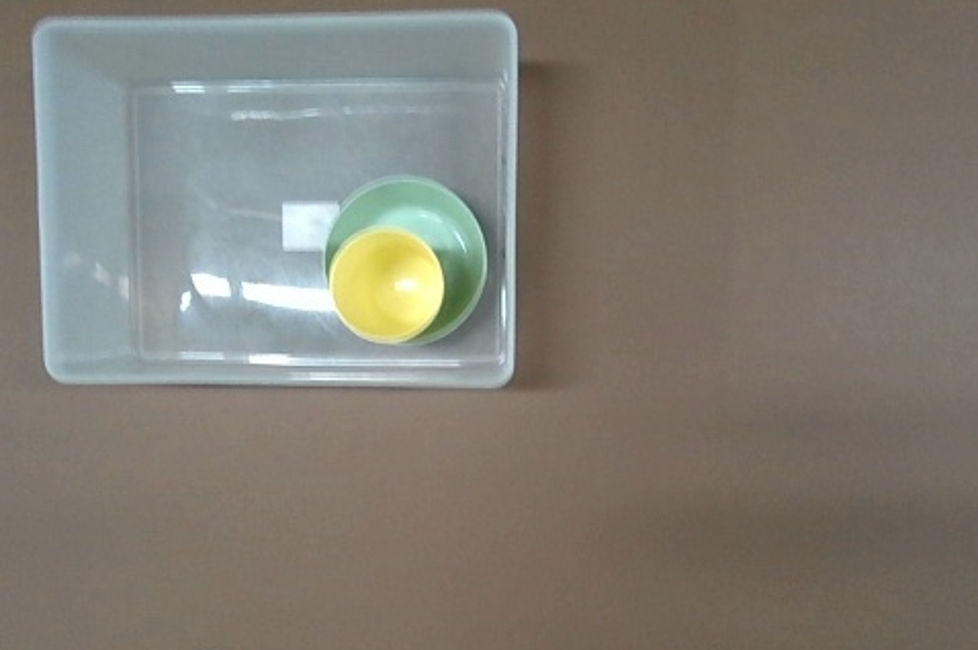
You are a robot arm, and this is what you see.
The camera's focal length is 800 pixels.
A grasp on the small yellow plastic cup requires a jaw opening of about 7.7 cm.
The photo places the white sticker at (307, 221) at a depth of 61.8 cm.
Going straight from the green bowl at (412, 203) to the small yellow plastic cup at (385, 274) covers 7.3 cm.
